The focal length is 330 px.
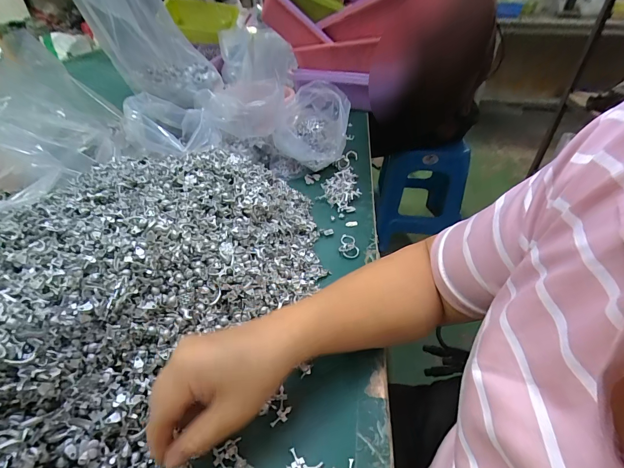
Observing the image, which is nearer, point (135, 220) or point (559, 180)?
point (559, 180)

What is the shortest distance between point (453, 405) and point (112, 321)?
338mm

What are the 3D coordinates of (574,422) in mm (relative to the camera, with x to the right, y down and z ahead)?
(133, 96, 165)

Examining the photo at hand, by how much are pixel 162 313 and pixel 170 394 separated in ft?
0.359

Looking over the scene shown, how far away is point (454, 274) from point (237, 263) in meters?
0.212

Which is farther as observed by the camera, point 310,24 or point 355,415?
point 310,24

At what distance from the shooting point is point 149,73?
0.577 meters

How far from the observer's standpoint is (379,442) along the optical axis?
0.855ft

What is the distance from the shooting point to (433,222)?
4.240 ft

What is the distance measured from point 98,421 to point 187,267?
0.140m

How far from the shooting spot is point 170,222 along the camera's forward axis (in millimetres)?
336

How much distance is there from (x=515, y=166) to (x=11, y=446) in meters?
2.034

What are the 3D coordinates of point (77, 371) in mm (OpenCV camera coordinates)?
(-184, 108, 256)

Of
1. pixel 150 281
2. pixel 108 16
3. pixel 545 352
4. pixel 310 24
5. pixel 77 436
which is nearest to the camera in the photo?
pixel 545 352

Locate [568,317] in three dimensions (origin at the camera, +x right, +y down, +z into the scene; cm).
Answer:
(14.2, 4.6, 18.0)

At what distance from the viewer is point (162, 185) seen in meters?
0.370

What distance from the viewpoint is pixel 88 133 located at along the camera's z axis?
1.699ft

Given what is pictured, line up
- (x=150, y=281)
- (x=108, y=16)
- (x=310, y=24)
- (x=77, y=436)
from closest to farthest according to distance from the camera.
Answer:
(x=77, y=436) → (x=150, y=281) → (x=108, y=16) → (x=310, y=24)

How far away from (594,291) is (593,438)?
0.231ft

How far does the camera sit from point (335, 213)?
500 millimetres

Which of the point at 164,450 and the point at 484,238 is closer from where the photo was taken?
the point at 164,450

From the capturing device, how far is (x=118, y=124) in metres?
0.583

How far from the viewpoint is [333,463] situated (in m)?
0.250
